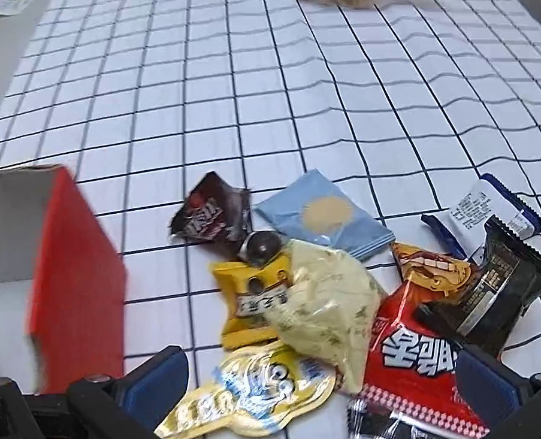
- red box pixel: [70, 276]
